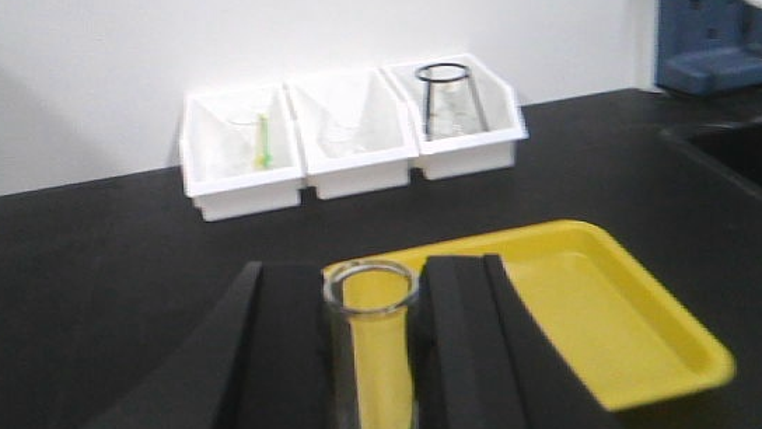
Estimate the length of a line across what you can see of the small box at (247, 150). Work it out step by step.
Real size: about 14.9 cm
Edge pixels: (180, 160), (295, 144)
Size in pixels = sqrt((295 - 180)^2 + (160 - 144)^2) = 116 px
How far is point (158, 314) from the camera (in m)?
0.75
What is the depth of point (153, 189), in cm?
102.6
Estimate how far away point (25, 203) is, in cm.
101.9
